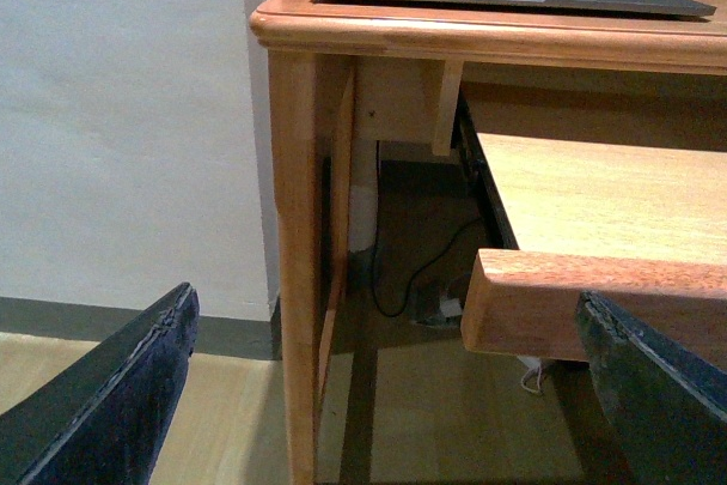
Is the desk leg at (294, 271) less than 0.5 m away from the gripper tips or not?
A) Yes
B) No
A
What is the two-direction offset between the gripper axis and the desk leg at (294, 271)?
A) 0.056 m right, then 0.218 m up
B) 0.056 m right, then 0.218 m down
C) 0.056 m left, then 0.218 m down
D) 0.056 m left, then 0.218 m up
C
